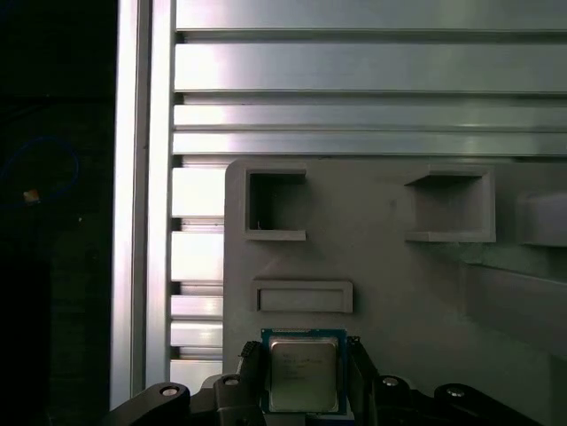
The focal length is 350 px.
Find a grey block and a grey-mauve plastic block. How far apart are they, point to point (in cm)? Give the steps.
Grey block: at (276, 296), depth ≈ 20.1 cm
Grey-mauve plastic block: at (454, 194), depth ≈ 20.1 cm
Difference across the image ≈ 11.8 cm
Depth difference = 20.1 − 20.1 = 0.0 cm
Total distance = √(difference across the image² + depth difference²) = √(11.8² + 0.0²) = 11.8 cm
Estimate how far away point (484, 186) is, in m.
0.173
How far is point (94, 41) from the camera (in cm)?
110.3
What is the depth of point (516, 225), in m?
0.210
